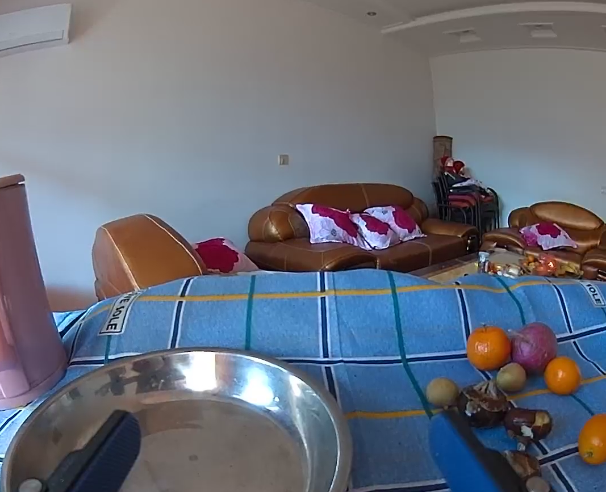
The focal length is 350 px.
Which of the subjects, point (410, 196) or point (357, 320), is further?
point (410, 196)

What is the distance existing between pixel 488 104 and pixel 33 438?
4.784 m

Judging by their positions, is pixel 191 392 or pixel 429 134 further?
pixel 429 134

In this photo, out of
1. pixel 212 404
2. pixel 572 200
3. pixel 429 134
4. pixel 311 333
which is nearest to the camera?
pixel 212 404

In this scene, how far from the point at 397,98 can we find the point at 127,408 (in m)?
4.256

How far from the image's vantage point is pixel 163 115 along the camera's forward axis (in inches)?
89.23

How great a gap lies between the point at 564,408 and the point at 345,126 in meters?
3.394

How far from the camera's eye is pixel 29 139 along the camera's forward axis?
1.682 metres

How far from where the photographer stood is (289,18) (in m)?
2.797

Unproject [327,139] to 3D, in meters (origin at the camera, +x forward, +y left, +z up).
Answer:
(3.211, -0.242, 1.025)

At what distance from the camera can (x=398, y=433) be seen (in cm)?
22.0

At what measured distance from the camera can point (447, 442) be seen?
0.306ft

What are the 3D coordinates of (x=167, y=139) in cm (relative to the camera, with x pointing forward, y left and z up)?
(230.7, 95.2, 80.7)

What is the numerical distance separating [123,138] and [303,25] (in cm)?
202.1

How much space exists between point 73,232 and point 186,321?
2126 millimetres

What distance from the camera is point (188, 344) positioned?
331mm

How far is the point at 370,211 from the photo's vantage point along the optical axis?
9.738ft

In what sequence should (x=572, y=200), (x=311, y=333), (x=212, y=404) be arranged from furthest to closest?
(x=572, y=200), (x=311, y=333), (x=212, y=404)

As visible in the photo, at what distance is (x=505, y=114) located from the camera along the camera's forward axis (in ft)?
11.671

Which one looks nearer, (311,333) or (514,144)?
(311,333)

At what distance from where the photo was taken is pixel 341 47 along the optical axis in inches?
126.48

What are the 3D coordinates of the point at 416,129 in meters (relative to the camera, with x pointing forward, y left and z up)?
(4.056, -1.404, 1.505)

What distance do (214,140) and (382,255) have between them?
1.507m
